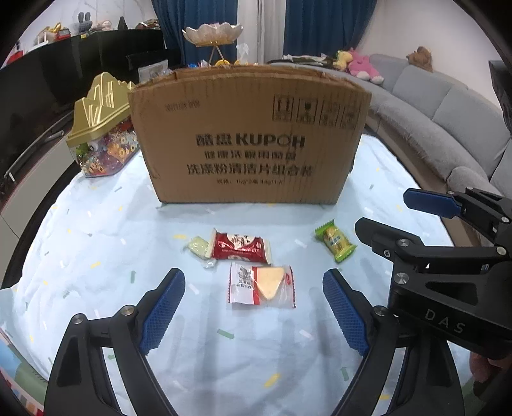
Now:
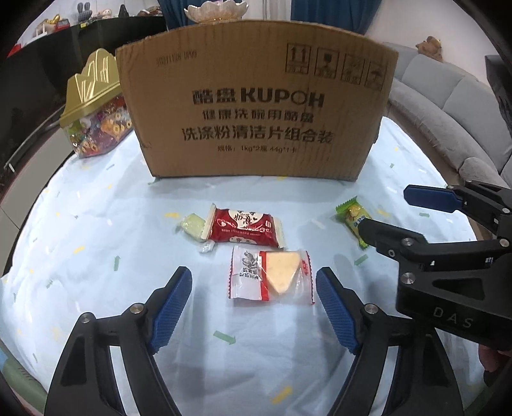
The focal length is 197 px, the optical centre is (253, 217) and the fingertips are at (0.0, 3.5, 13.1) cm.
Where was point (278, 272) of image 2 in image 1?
[266, 283]
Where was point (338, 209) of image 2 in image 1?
[317, 231]
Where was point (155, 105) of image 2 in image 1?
[164, 144]
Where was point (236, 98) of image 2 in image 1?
[232, 142]
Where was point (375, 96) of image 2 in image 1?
[349, 134]
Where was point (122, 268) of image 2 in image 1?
[138, 281]
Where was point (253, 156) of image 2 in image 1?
[246, 187]
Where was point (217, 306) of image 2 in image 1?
[219, 309]
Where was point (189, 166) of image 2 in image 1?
[193, 194]
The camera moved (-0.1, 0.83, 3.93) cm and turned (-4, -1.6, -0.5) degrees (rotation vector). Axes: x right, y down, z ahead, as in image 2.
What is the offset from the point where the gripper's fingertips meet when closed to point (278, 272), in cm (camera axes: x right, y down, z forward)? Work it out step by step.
Same point in image 1: (266, 283)
Lens distortion: small
Corrected for the turn = (266, 283) rotated by (4, 1.6, 0.5) degrees = (271, 268)
Parallax in x = 271 − 278 = -7 px, too small to triangulate
Estimated depth ≈ 13.2 cm
Right of the camera = (x − centre x) × depth ÷ focal length = (278 − 253) × 13.2 ÷ 197 = 1.7 cm
Down from the camera = (y − centre y) × depth ÷ focal length = (272 − 217) × 13.2 ÷ 197 = 3.7 cm
From the fingertips = (right, down, depth) − fingertips = (1.7, 3.7, 13.2) − (0.0, 3.5, 13.1) = (1.7, 0.2, 0.1) cm
Would the fingertips close on that exact spot? yes
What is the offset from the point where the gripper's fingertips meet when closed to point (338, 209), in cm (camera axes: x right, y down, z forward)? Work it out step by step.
Same point in image 1: (317, 231)
Lens distortion: too large to triangulate
Estimated depth ≈ 16.4 cm
Right of the camera ≈ 7.6 cm
Down from the camera ≈ -0.7 cm
From the fingertips = (right, down, depth) − fingertips = (7.6, -0.7, 16.4) − (0.0, 3.5, 13.1) = (7.6, -4.2, 3.3) cm
Would the fingertips close on that exact spot? no
